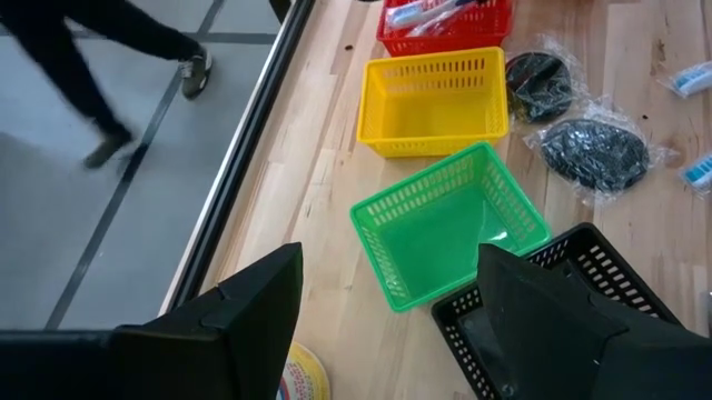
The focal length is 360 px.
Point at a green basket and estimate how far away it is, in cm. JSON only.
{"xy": [458, 207], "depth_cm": 38.6}
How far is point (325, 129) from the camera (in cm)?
47.2
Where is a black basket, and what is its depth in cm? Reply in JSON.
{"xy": [580, 250], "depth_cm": 31.9}
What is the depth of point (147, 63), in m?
2.033
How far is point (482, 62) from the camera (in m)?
0.399
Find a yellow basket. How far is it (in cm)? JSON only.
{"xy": [434, 96], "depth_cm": 44.4}
